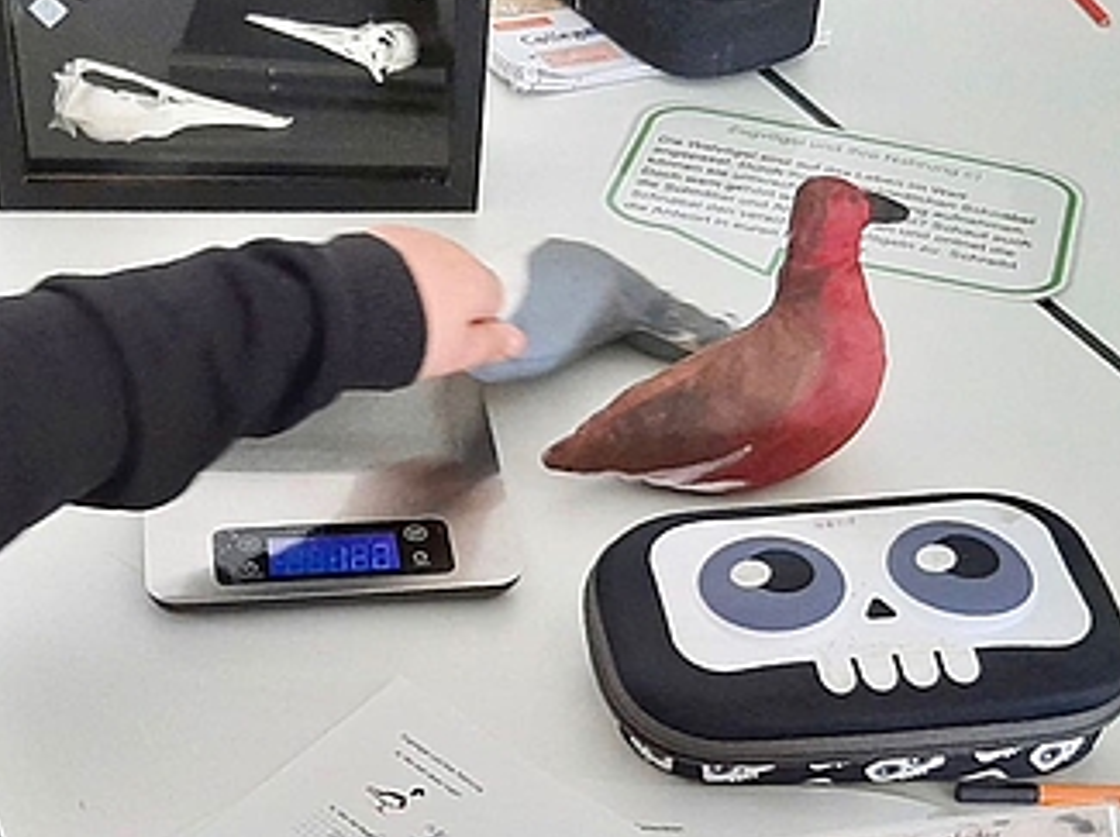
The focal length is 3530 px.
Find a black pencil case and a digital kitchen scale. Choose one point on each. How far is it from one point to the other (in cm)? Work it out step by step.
Black pencil case: at (856, 638), depth ≈ 140.5 cm
Digital kitchen scale: at (342, 508), depth ≈ 148.6 cm
Difference in the image plane ≈ 22.1 cm
Depth difference = 148.6 - 140.5 = 8.1 cm
Straight-line distance = √(difference in the image plane² + depth difference²) = √(22.1² + 8.1²) = 23.5 cm
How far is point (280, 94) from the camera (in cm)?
169.6
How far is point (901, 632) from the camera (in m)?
1.409
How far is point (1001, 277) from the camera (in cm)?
172.1
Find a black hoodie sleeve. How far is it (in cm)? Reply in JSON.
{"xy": [153, 377], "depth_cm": 148.1}
